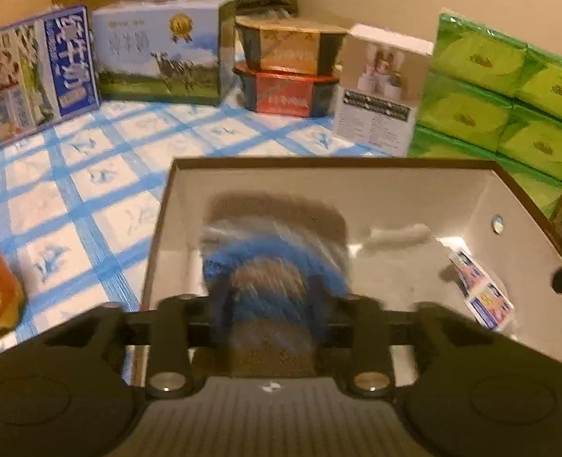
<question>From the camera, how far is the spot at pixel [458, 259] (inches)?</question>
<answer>Approx. 13.2 inches</answer>
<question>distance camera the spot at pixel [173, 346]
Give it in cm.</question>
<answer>Approx. 7.2 centimetres</answer>
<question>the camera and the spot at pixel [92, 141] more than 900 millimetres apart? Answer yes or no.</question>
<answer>No</answer>
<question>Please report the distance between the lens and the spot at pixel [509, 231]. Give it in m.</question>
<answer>Approx. 0.318 metres</answer>
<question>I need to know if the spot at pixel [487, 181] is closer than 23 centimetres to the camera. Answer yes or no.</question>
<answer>No</answer>
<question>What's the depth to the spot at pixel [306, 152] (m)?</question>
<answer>Approx. 0.534 metres</answer>
